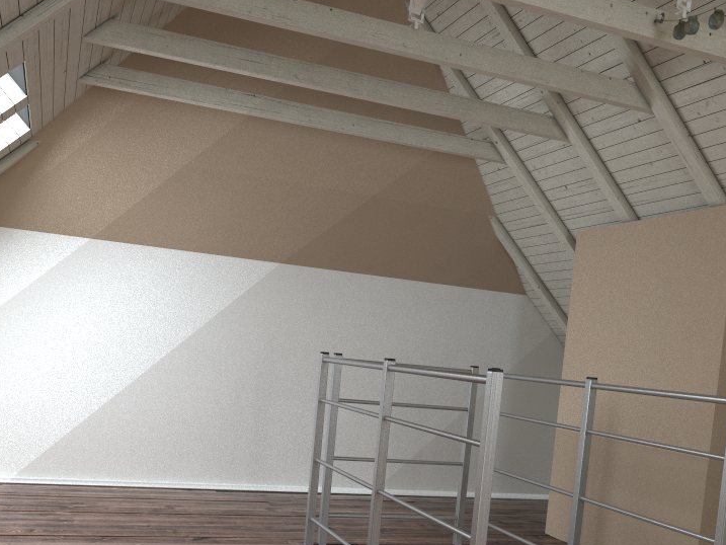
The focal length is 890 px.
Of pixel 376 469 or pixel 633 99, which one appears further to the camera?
pixel 633 99

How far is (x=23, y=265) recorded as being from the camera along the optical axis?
470 centimetres

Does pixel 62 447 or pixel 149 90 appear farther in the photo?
pixel 62 447

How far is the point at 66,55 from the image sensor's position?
11.7ft

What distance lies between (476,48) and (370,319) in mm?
2259

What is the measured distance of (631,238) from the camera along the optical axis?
408cm

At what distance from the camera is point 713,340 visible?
345cm

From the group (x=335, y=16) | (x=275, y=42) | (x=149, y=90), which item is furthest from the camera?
(x=275, y=42)

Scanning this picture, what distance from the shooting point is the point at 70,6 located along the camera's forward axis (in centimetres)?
287

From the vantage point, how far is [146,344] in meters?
4.87

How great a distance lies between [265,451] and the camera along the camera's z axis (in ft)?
16.5

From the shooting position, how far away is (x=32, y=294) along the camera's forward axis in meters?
4.71

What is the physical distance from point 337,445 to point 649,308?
2104mm

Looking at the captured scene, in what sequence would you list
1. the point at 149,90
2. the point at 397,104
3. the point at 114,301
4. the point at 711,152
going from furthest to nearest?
1. the point at 114,301
2. the point at 149,90
3. the point at 397,104
4. the point at 711,152

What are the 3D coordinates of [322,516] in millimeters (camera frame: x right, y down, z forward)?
(-178, 1035, 3718)

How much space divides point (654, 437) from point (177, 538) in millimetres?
2059

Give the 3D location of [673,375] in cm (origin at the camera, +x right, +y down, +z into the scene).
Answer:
(130, 42, 364)

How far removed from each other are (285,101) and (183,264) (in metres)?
1.14

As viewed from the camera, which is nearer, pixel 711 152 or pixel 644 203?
pixel 711 152

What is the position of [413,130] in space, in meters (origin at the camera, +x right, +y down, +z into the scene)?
(0.25, -0.68, 4.54)

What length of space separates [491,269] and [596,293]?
1.24 m

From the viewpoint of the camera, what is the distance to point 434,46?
3.28 metres

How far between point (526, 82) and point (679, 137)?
658 mm
